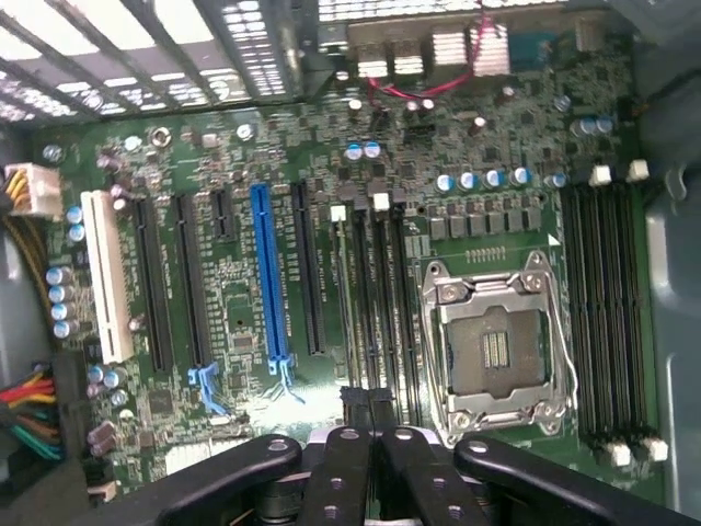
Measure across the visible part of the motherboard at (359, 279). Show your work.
Actual size ≈ 31.7 cm
Edge pixels: (51, 297), (644, 264)
Size in pixels = √((644 − 51)² + (297 − 264)²) = 594 px
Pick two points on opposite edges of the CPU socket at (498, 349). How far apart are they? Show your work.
Actual size ≈ 8.4 cm
Edge pixels: (491, 274), (506, 427)
Size in pixels = √((506 − 491)² + (427 − 274)²) = 154 px
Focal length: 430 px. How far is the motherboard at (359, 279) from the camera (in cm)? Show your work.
Distance = focal length × actual size / size in pixels = 430 × 31.7 / 594 = 22.9 cm
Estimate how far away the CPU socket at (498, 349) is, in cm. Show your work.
Distance = focal length × actual size / size in pixels = 430 × 8.4 / 154 = 23.5 cm
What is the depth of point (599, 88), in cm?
23.4
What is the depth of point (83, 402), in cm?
21.9
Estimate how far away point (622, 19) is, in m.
0.21
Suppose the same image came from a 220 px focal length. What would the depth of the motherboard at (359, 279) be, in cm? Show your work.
Distance = focal length × actual size / size in pixels = 220 × 31.7 / 594 = 11.7 cm
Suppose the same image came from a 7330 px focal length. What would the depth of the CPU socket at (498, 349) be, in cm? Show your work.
Distance = focal length × actual size / size in pixels = 7330 × 8.4 / 154 = 399.8 cm
